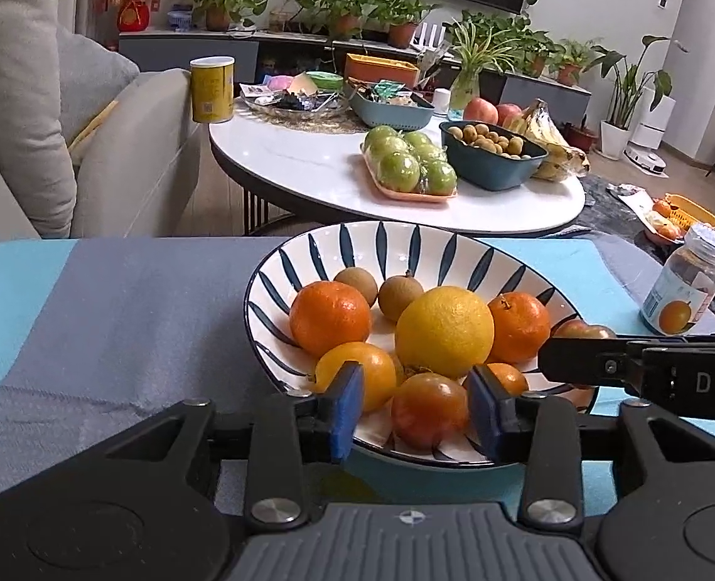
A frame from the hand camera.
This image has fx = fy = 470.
Operator: Which object lies further away from the lens, the point at [605, 230] or the point at [562, 418]?
Robot: The point at [605, 230] is farther.
Operator: What's the depth to the point at [179, 283]?
Robot: 27.5 cm, roughly.
Operator: Judging from the image, how far is the point at [54, 305] from the point at [132, 47]?
Robot: Somewhere around 213.9 cm.
Operator: how about the point at [54, 305], is it farther than 40 cm from the camera
Robot: No
Operator: Which is farther away in this picture, the point at [307, 51] or the point at [132, 47]?
Robot: I think the point at [307, 51].
Operator: distance camera the point at [282, 352]
Robot: 22.1 cm.
